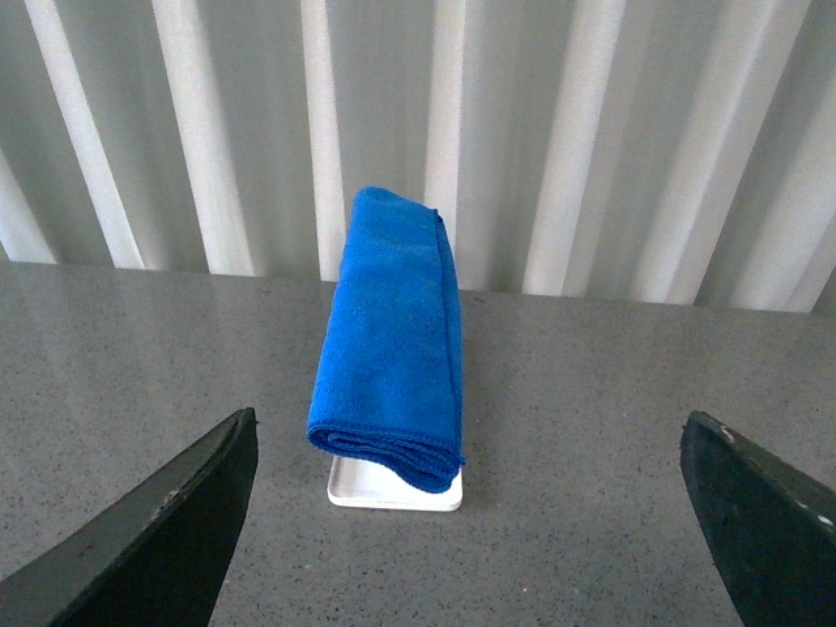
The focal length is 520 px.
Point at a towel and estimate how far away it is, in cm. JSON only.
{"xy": [389, 340], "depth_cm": 35.1}
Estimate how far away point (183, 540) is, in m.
0.074
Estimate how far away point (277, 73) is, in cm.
61.0
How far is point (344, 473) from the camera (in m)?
0.433
